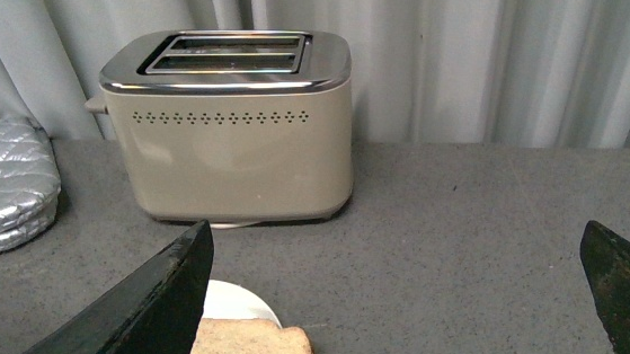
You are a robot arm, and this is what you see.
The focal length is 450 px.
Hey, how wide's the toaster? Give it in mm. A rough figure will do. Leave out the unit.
239
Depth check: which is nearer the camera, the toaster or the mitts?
toaster
